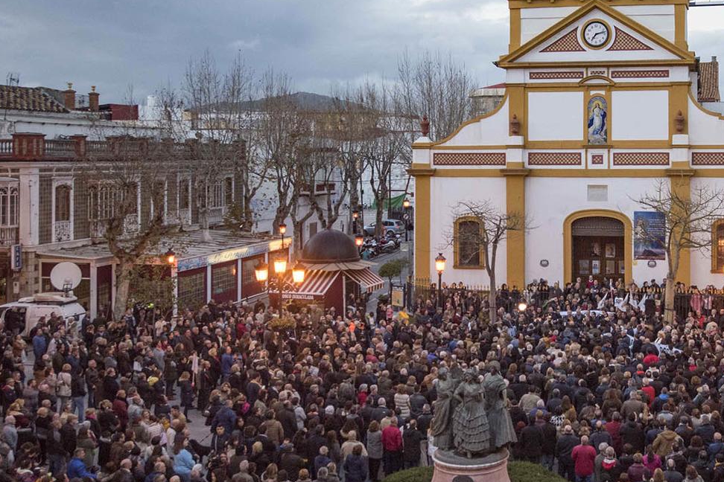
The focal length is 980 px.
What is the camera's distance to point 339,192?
64.5 m

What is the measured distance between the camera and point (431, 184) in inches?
1448

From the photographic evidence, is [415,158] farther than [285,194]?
No

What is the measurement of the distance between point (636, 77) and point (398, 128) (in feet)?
78.7

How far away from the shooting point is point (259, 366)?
2070 centimetres

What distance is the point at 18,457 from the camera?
16.0 m

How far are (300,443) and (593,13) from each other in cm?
2538

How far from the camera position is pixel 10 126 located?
42.9 meters

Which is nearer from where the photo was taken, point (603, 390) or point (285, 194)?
point (603, 390)

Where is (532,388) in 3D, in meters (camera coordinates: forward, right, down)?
(18.09, 3.20, 2.77)

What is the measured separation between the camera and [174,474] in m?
13.4

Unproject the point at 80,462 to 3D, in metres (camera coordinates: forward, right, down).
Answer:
(14.08, -3.79, 3.05)

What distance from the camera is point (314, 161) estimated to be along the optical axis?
5099 cm

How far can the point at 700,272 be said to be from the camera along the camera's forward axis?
34327 millimetres

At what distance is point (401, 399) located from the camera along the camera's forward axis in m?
17.3

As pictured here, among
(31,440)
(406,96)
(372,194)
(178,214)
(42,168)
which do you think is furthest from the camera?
(372,194)

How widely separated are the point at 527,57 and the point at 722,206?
8989mm

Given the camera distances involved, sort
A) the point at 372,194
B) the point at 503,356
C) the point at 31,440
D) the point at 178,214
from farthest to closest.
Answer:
the point at 372,194
the point at 178,214
the point at 503,356
the point at 31,440

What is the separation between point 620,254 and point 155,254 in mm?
16260

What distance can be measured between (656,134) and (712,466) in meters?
23.8

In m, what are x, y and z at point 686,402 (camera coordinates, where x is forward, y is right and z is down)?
(16.44, 5.64, 2.81)

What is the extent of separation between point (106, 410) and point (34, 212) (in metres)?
18.8

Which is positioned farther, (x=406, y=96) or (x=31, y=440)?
(x=406, y=96)
